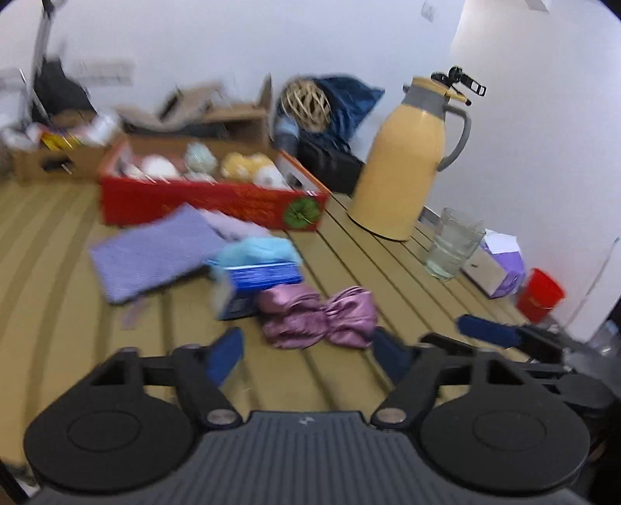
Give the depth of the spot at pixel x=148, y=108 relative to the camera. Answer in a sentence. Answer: I'd say 83.7 centimetres.
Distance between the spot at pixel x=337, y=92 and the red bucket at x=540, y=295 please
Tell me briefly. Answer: approx 178.6 centimetres
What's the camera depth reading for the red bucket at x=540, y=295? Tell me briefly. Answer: 149.6 centimetres or so.
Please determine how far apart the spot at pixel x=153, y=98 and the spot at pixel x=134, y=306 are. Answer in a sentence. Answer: The distance is about 95.5 centimetres.
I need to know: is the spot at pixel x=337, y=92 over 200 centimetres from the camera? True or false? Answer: false
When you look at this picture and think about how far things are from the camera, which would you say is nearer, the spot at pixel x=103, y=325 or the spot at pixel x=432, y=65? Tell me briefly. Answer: Closer: the spot at pixel x=103, y=325
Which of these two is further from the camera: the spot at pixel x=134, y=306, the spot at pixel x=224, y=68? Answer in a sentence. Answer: The spot at pixel x=224, y=68 is the farther one.
